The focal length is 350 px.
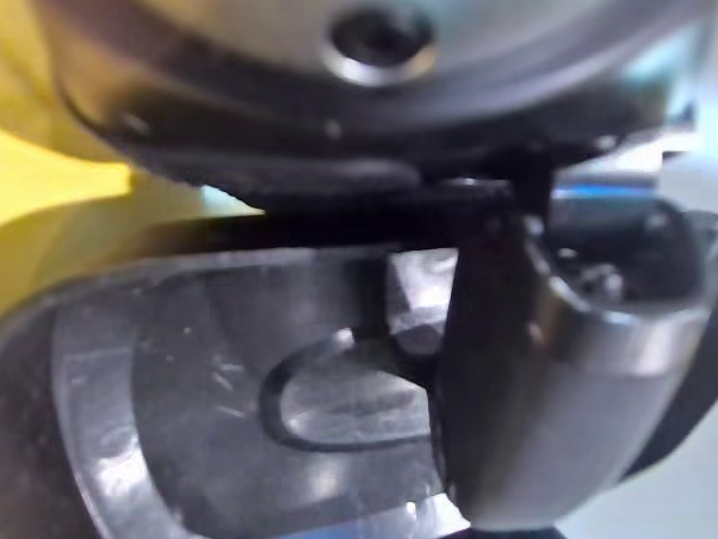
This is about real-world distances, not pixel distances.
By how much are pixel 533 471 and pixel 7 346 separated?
9.6 centimetres

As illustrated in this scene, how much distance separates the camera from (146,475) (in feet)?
0.334

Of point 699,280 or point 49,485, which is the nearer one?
point 699,280

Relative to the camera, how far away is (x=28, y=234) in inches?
3.36

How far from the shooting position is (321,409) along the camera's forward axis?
111 mm

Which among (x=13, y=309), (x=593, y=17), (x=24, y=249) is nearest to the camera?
(x=593, y=17)

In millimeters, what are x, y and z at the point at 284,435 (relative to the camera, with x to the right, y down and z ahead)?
(-23, 53, 112)

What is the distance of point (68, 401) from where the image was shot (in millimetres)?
86

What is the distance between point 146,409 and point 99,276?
0.173 feet

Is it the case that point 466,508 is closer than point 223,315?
Yes

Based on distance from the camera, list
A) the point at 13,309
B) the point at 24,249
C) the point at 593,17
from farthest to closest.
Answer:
the point at 24,249 > the point at 13,309 > the point at 593,17

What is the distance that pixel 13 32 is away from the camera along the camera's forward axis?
7.0 centimetres

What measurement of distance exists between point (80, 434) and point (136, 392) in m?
0.015

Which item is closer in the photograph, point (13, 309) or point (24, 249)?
point (13, 309)

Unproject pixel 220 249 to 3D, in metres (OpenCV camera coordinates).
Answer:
(-0.025, -0.003, 0.066)

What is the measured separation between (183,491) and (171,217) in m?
0.082

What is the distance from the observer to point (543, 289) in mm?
45

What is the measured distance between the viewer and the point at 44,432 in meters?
0.081

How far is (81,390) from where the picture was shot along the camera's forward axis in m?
0.088

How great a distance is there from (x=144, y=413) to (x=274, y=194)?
0.246ft

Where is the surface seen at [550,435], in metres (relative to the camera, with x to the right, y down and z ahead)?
(0.030, 0.026, 0.053)

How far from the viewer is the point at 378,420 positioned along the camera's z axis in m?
0.116
